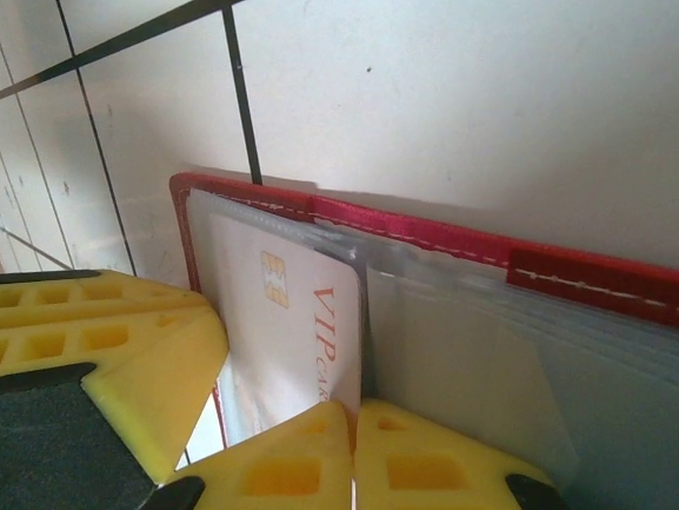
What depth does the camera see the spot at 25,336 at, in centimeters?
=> 10.3 centimeters.
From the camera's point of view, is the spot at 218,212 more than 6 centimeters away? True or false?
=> True.
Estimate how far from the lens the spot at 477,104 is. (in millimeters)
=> 63 millimeters.
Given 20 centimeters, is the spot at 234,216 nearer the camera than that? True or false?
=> True.
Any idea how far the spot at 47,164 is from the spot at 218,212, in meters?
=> 0.171 meters.
